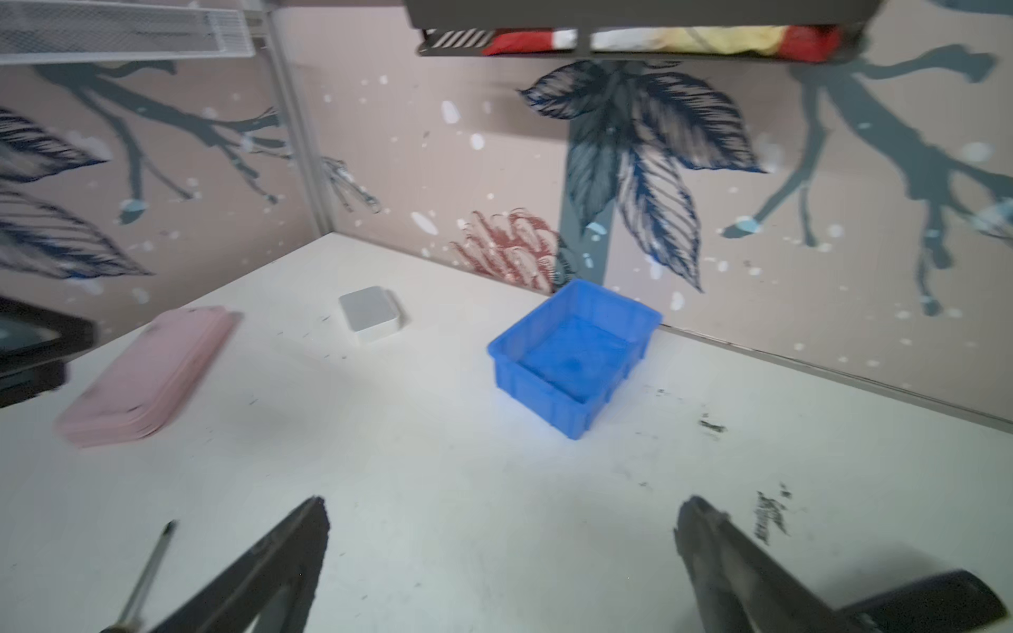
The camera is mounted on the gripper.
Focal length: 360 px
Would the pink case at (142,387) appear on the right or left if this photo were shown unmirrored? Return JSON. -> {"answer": "left"}
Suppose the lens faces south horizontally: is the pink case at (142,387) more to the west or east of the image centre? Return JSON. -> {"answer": "east"}
